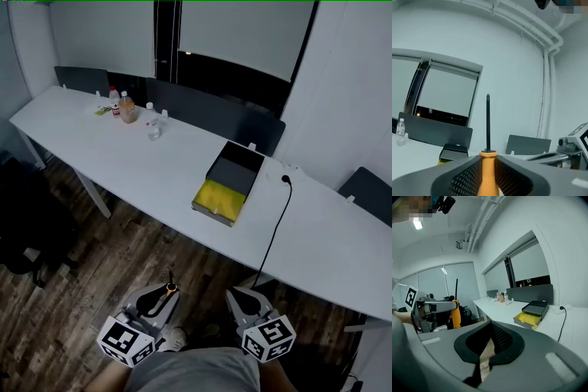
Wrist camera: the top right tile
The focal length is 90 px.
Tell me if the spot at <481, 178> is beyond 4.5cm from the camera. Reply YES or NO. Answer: YES
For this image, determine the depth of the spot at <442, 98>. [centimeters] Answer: 108.4cm
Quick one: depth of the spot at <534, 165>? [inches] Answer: 2.6in
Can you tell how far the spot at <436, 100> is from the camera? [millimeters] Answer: 1055mm
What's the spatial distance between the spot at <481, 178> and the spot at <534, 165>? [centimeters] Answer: 7.1cm
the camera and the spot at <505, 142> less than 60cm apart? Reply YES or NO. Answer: NO
